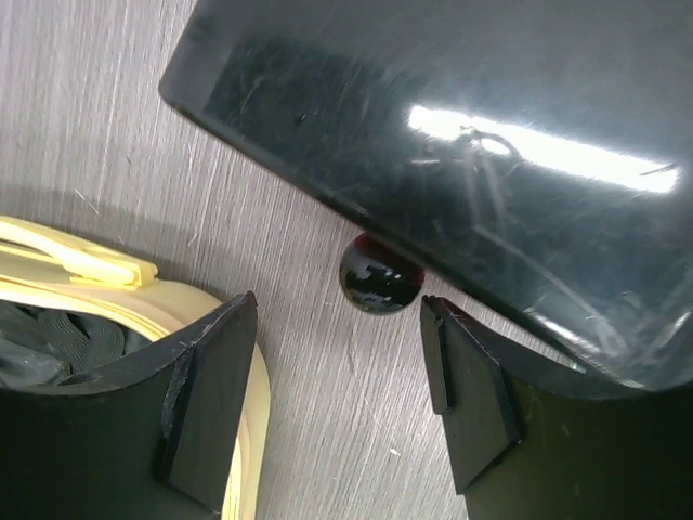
Checking: how far is pixel (400, 39) from my camera right now (cm)? Answer in JSON.
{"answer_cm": 14.3}
I need the actual distance from pixel (59, 380) to pixel (674, 157), not the on-screen one. Measure in cm. Answer in JSON.
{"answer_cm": 42.0}
Find the difference in distance from the camera, pixel (59, 380) versus pixel (674, 157). Measure in cm. Answer in JSON.
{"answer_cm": 21.7}
Does pixel (296, 353) fall at a range of less than 20 cm from the camera? Answer in JSON.
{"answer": false}
How far is pixel (12, 380) from pixel (296, 353) (cm)? Answer in JSON.
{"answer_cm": 24.0}
Depth reading at pixel (12, 380) (cm)? Answer in JSON.
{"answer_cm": 34.5}
Guess how far pixel (109, 111) is from the lens. Measure in cm. Answer in JSON.
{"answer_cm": 32.2}
For this image, is pixel (295, 28) less than 40 cm away from the camera? Answer in JSON.
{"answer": true}
